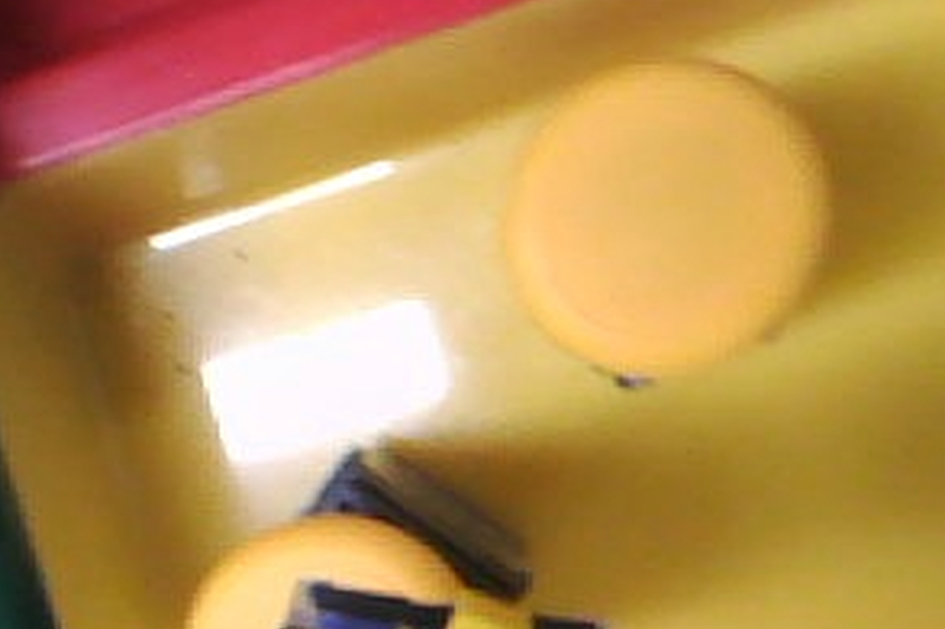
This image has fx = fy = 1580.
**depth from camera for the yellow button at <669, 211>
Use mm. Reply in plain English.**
188 mm, roughly.

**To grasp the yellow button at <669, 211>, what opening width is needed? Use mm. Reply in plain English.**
Just about 37 mm.

